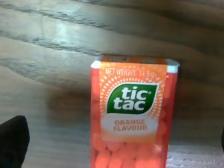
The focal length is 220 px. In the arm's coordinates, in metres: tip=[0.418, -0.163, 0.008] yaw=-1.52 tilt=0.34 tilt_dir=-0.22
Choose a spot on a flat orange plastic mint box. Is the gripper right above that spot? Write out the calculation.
Flat orange plastic mint box: at (131, 114)
Spot straight below the gripper: (121, 130)
Offset right in the image: about 0.004 m
Offset up in the image: about 0.008 m
Image right, in the arm's axes = (cos(yaw), sin(yaw)) = (cos(-1.52), sin(-1.52)) = (0.051, -0.999)
Image up, in the arm's axes = (-sin(yaw), cos(yaw)) = (0.999, 0.051)
Move = offset right * image right + offset up * image up = 0.004 * (0.051, -0.999) + 0.008 * (0.999, 0.051) = (0.008, -0.004) m
Target = tip + move = (0.418, -0.163) + (0.008, -0.004) = (0.426, -0.167) m
Distance to move = sqrt(0.008^2 + (-0.004)^2) = 0.009 m
Lined up (within 0.02 m)? 0.009 < 0.02, so yes
